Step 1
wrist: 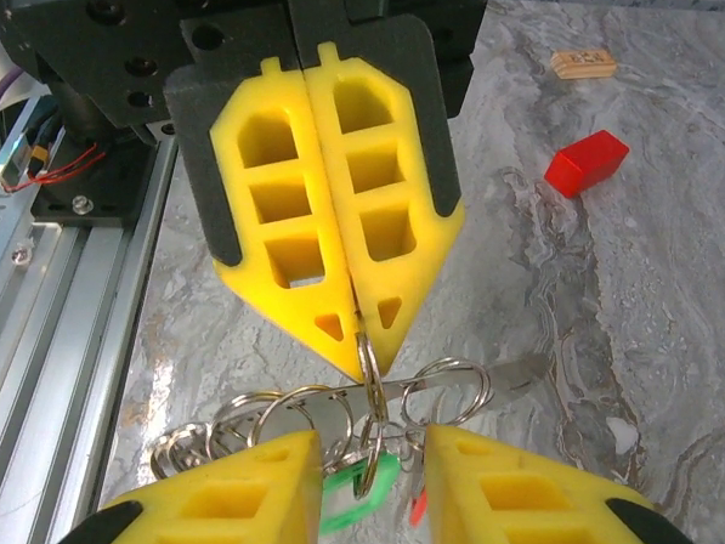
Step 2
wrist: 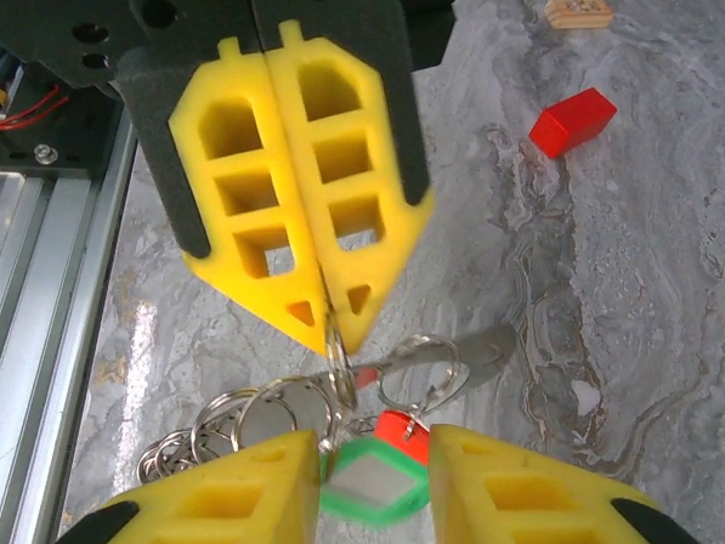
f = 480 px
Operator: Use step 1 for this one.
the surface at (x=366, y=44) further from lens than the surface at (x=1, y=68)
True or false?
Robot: False
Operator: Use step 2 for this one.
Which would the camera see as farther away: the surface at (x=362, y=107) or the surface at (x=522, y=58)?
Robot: The surface at (x=522, y=58) is deeper.
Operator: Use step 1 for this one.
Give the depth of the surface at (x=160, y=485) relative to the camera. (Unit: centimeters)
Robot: Estimated at 7.0 centimeters.
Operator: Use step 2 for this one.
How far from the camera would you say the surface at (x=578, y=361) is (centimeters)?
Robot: Maybe 30.1 centimeters.
